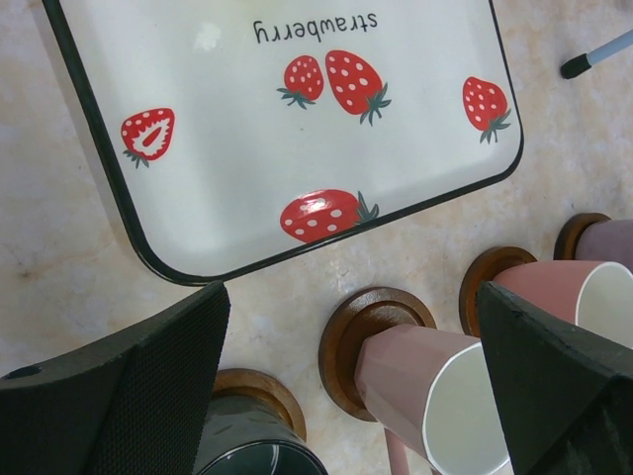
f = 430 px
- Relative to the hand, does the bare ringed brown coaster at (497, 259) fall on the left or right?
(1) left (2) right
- 2
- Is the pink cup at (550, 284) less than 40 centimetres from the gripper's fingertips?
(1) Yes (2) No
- 1
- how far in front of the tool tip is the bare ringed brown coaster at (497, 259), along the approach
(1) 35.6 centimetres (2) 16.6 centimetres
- 2
